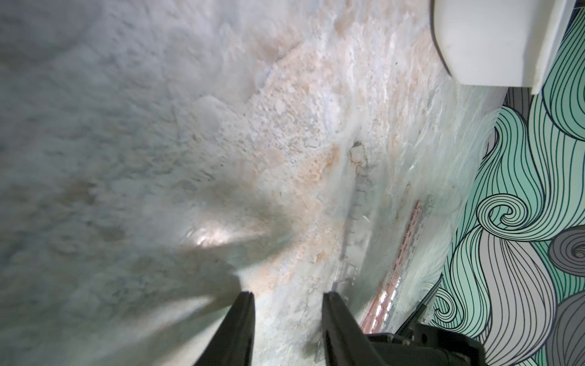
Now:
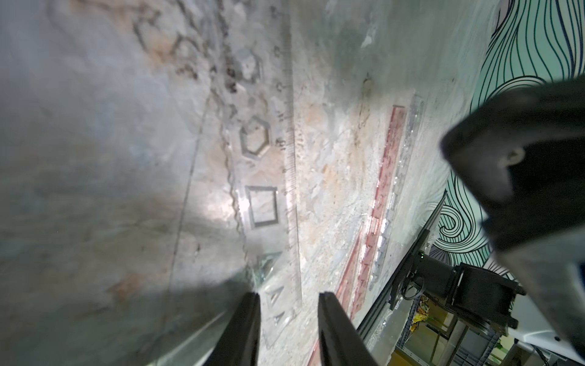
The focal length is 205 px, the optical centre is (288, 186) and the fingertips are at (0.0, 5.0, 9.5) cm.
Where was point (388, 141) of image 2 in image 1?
[411, 220]
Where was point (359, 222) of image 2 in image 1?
[386, 270]
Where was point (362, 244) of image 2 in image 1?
[384, 289]
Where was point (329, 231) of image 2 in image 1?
[373, 268]
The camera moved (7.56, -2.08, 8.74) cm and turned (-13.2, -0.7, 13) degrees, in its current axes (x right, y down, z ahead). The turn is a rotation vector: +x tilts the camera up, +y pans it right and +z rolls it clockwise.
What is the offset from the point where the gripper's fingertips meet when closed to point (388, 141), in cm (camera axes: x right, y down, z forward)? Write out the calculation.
In image 1: (411, 220)
Lens distortion: small
Corrected for the turn = (411, 220) rotated by (13.2, 0.7, -13) degrees = (414, 144)
Disparity in x = 414 − 388 = 26 px
Pixels from centre = 414 − 288 = 126 px
Depth = (focal length × move right − pixels from centre × move ahead) / disparity = (205 × 7.56 − 126 × 8.74) / 26 = (1549.8 − 1101.24) / 26 = 448.56 / 26 = 17.3 cm
Right of the camera ≈ 8.4 cm
Down from the camera ≈ -3.5 cm
Offset = (right, down, depth) − fingertips = (8.4, -3.5, 17.3) − (0.0, 5.0, 9.5) = (8.4, -8.5, 7.8) cm
Would the fingertips close on that exact spot? no
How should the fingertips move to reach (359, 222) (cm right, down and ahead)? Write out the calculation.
In image 1: (386, 270)
Lens distortion: small
Corrected for the turn = (386, 270) rotated by (13.2, 0.7, -13) degrees = (394, 197)
Disparity in x = 394 − 359 = 35 px
Pixels from centre = 394 − 288 = 106 px
Depth = (focal length × move right − pixels from centre × move ahead) / disparity = (205 × 7.56 − 106 × 8.74) / 35 = (1549.8 − 926.44) / 35 = 623.36 / 35 = 17.8 cm
Right of the camera ≈ 6.1 cm
Down from the camera ≈ 2.9 cm
Offset = (right, down, depth) − fingertips = (6.1, 2.9, 17.8) − (0.0, 5.0, 9.5) = (6.1, -2.1, 8.3) cm
Would the fingertips close on that exact spot? no
